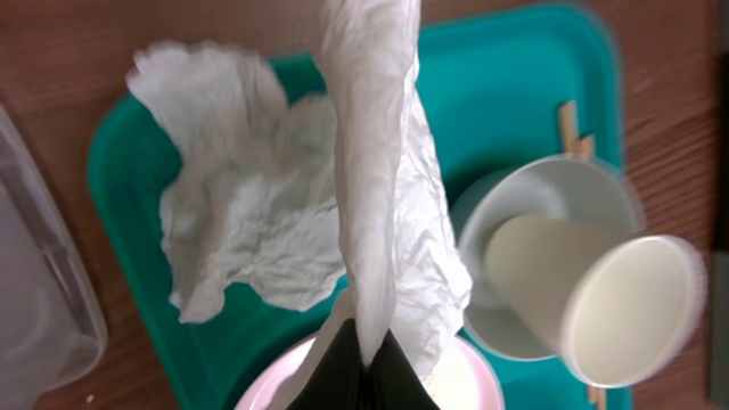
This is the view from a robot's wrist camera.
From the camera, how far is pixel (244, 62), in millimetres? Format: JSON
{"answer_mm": 185}
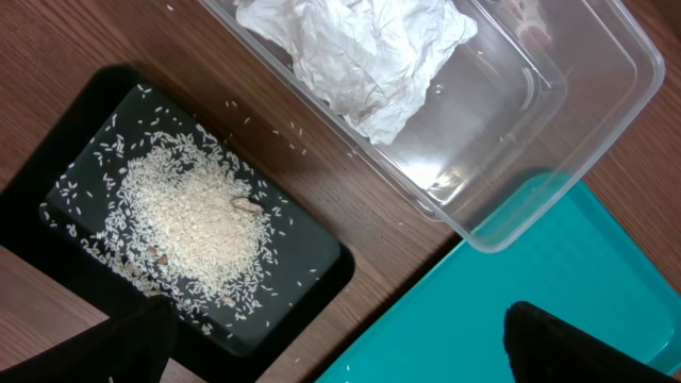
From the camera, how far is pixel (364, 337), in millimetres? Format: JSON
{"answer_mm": 371}
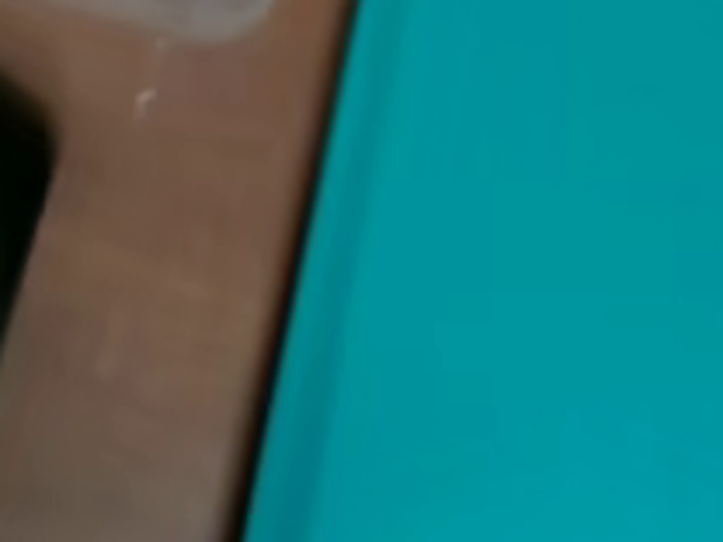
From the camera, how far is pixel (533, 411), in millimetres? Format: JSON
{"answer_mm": 302}
